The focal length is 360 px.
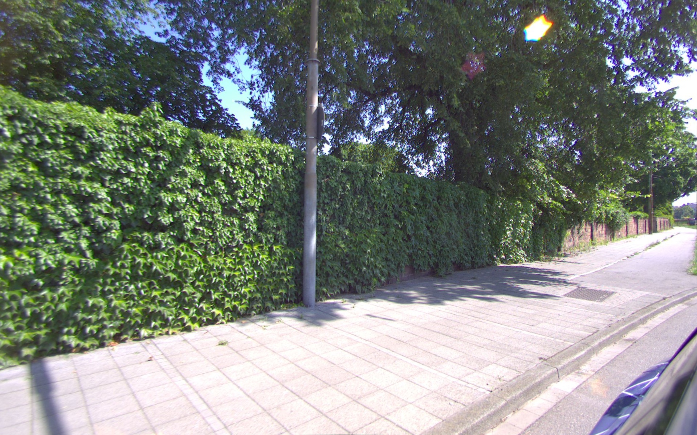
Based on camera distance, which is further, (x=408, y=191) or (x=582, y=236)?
(x=582, y=236)

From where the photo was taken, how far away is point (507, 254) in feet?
35.8

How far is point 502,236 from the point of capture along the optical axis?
1092 centimetres

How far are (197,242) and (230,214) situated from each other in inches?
23.1

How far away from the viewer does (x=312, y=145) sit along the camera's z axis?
15.5 m

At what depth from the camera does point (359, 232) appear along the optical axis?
22.0 ft

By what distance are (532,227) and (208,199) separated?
441 inches

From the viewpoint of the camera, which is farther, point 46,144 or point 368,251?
point 368,251

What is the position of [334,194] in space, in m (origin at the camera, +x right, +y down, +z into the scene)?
(-0.17, -0.31, 6.26)

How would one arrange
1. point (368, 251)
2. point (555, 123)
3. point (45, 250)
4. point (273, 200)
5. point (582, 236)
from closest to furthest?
point (45, 250) < point (273, 200) < point (368, 251) < point (555, 123) < point (582, 236)

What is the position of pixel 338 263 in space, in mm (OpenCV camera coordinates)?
(-99, 836, 6223)

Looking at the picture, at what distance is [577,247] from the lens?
58.6 ft

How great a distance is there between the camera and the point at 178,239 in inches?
177

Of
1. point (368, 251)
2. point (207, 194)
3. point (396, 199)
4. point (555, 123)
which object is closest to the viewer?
point (207, 194)

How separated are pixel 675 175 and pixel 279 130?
54.8 metres

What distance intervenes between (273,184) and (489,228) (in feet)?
24.1

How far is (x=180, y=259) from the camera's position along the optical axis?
4.48m

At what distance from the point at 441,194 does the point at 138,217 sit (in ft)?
21.7

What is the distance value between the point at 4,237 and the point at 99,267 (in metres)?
0.81

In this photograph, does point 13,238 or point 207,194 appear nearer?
point 13,238

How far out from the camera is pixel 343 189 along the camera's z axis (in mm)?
6359

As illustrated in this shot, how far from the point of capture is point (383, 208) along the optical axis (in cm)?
737

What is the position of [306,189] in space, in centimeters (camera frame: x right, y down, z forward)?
(-60, -36, 576)
